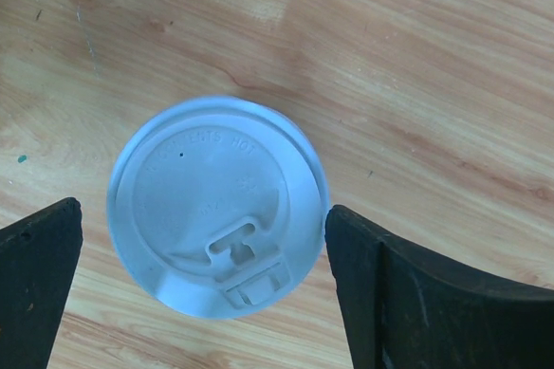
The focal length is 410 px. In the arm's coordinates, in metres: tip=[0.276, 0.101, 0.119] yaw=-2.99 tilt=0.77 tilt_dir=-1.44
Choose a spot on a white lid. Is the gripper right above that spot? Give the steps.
White lid: pixel (218, 191)
Spot straight below the gripper: (202, 209)
Gap right in the picture ≈ 0.006 m
Gap up in the picture ≈ 0.007 m
Picture right, in the arm's axes = (cos(yaw), sin(yaw)) = (cos(-2.99), sin(-2.99)) = (-0.989, -0.151)
Picture up, in the arm's axes = (-sin(yaw), cos(yaw)) = (0.151, -0.989)
Move = gap right × picture right + gap up × picture up = 0.006 × (-0.989, -0.151) + 0.007 × (0.151, -0.989) = (-0.005, -0.008) m
Goal = tip + move = (0.276, 0.101) + (-0.005, -0.008) = (0.271, 0.093) m
Distance to move = √((-0.005)² + (-0.008)²) = 0.009 m
Lined up (within 0.02 m)? 0.009 < 0.02, so yes
